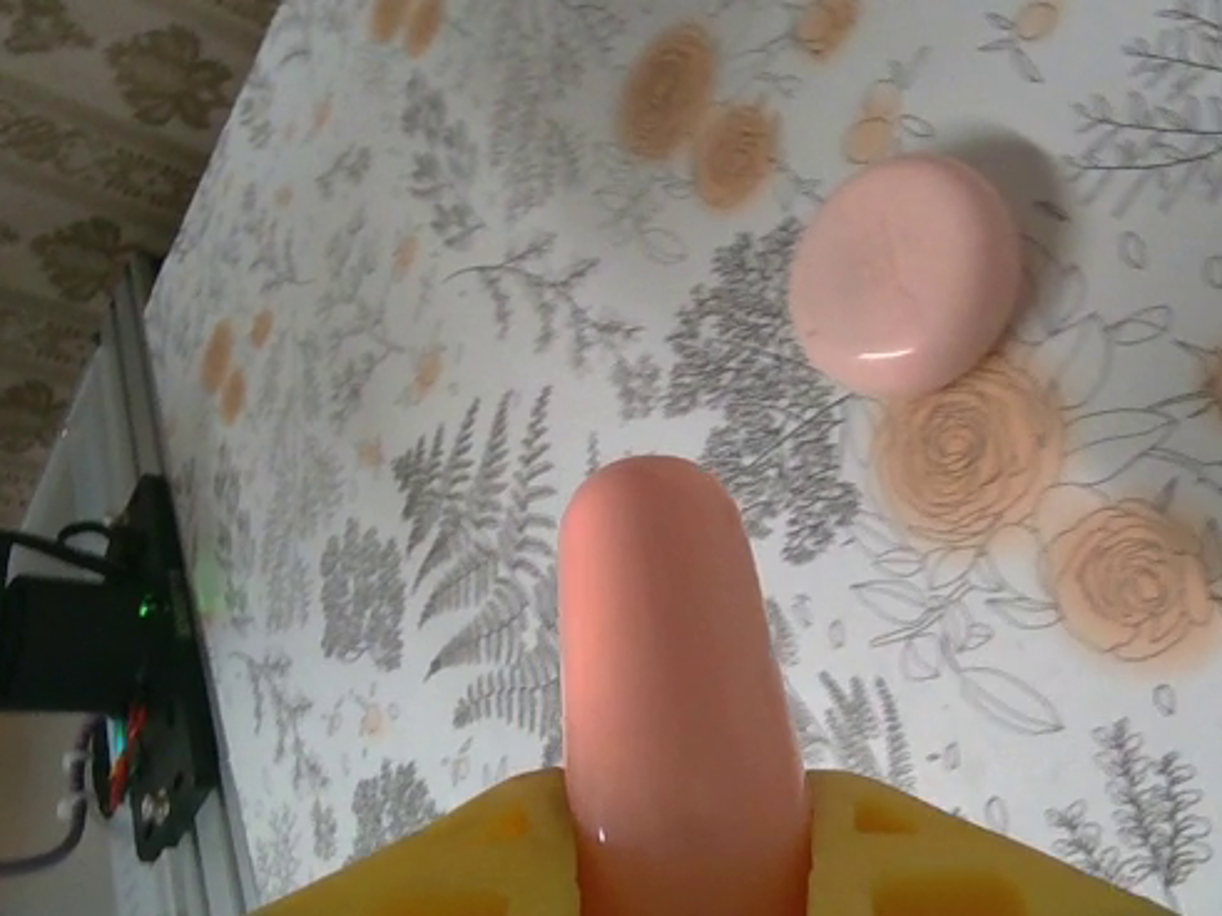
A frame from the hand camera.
Can I get the width of the pink rounded charging case at <909, 265>?
Answer:
46 millimeters
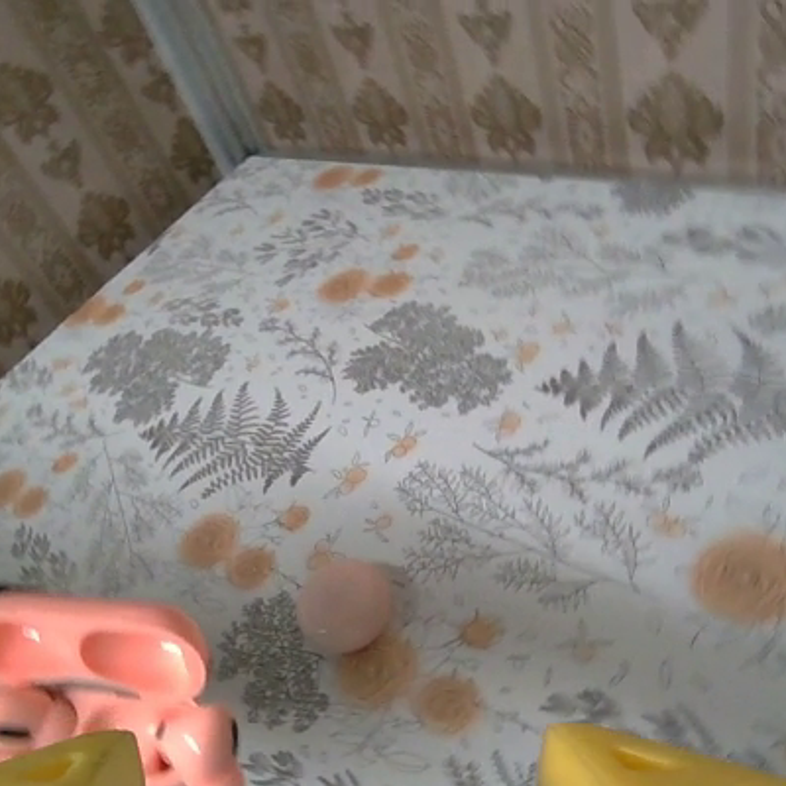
Can I get the width of the pink disc at <346, 604>?
Answer:
49 millimeters
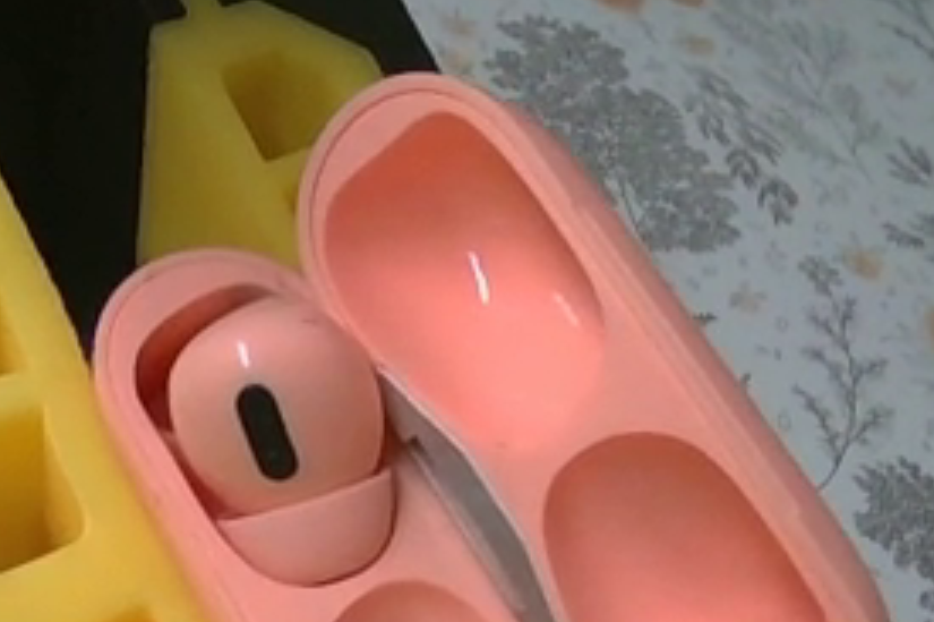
Can I get the width of the earbud at <276, 406>?
Answer:
15 millimeters
